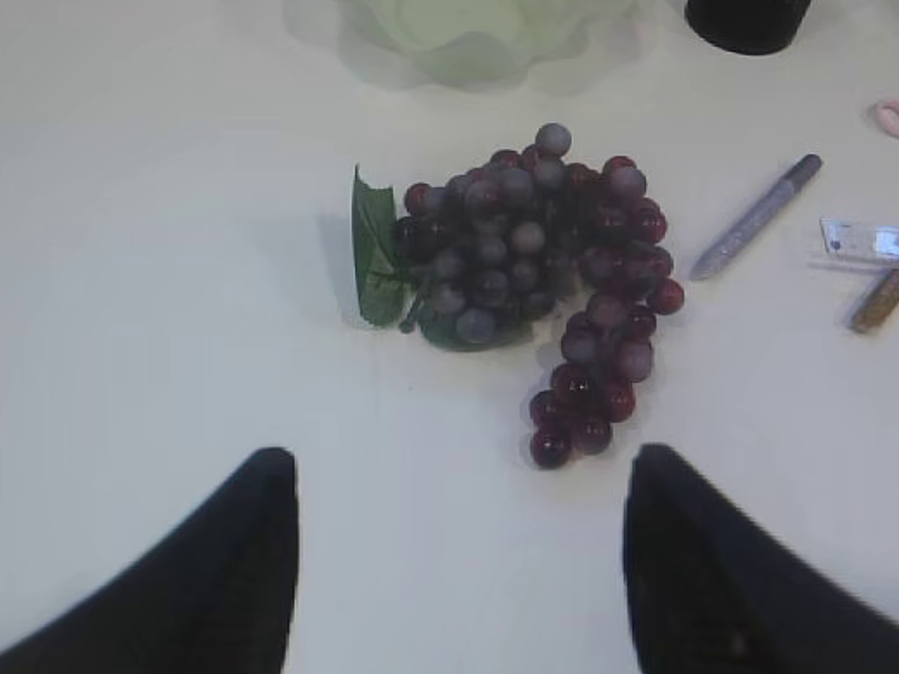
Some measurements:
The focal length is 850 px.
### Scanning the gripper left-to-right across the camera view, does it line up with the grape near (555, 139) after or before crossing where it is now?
after

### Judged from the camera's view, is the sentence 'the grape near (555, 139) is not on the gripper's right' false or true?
false

